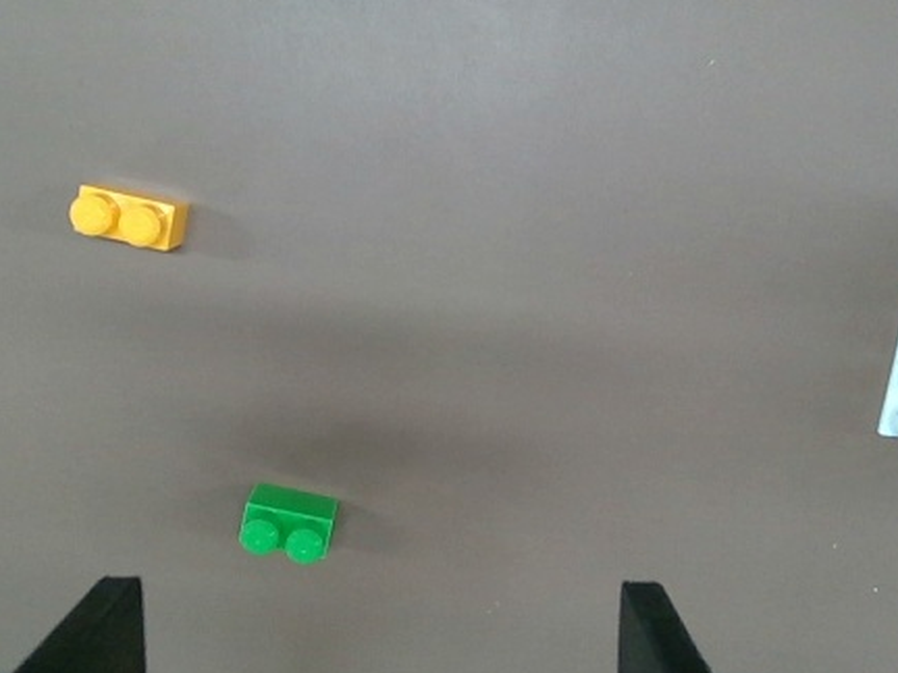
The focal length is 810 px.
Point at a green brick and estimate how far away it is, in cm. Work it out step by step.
Position in the image: (285, 518)
Opposite edges: (243, 514), (331, 534)
Apparent size = √((331 − 243)² + (534 − 514)²) = 90 px
True size ≈ 6.3 cm
Distance from the camera = focal length × true size ÷ apparent size = 810 × 6.3 ÷ 90 = 56.7 cm
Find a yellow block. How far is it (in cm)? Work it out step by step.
Position in the image: (142, 221)
Opposite edges: (71, 207), (184, 228)
Apparent size = √((184 − 71)² + (228 − 207)²) = 115 px
True size ≈ 7.1 cm
Distance from the camera = focal length × true size ÷ apparent size = 810 × 7.1 ÷ 115 = 50.0 cm
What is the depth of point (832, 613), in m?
0.641
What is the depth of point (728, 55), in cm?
56.0
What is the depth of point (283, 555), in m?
0.616
